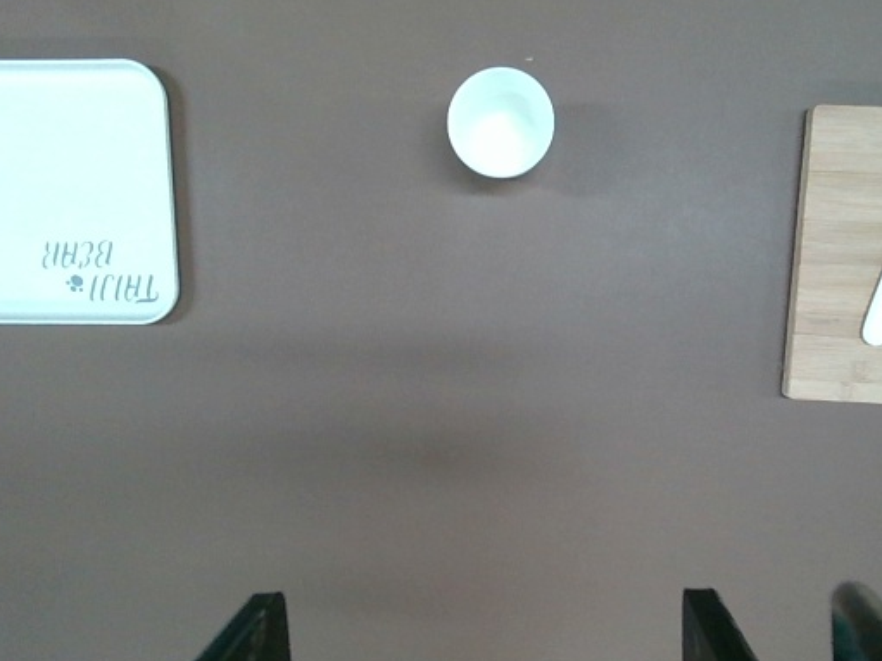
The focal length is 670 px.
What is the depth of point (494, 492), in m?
0.592
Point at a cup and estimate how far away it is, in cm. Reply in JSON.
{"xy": [499, 111], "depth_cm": 54.3}
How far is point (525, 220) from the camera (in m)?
0.563
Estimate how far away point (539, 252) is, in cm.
56.6
